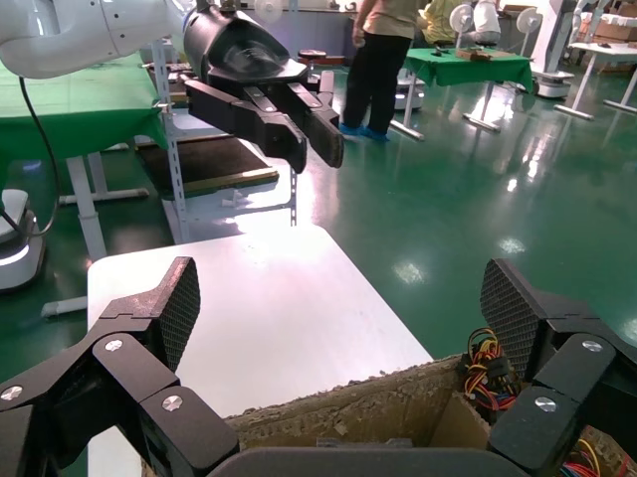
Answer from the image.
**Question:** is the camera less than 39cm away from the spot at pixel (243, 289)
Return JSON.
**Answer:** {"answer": false}

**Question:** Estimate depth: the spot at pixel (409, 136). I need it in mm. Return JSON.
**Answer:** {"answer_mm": 3853}

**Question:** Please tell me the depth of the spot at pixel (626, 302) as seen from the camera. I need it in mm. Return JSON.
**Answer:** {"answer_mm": 2051}

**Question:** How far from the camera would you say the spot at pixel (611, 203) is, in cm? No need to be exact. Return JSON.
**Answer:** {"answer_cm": 292}

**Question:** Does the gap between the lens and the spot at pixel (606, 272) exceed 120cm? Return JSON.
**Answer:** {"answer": true}

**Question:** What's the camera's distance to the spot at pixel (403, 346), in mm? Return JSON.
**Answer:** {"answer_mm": 839}

